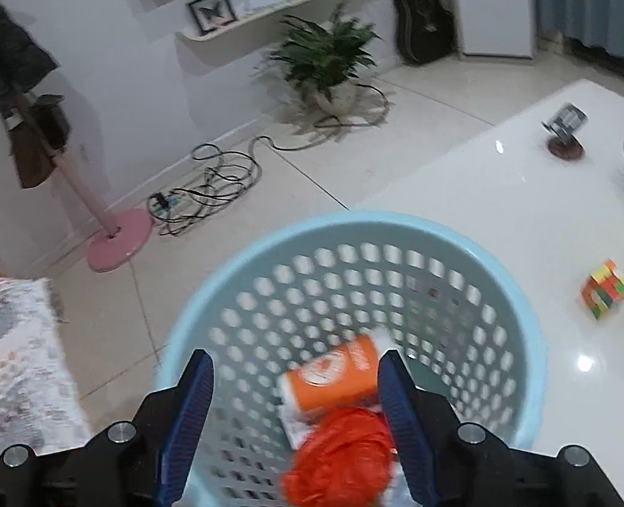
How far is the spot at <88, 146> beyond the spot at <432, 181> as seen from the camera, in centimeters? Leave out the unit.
75
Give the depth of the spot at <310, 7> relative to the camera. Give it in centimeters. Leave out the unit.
161
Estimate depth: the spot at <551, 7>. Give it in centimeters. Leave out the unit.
159
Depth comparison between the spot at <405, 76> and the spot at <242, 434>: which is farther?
spot at <405, 76>
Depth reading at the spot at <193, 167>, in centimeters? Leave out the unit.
179
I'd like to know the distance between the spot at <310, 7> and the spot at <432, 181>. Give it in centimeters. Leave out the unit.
144
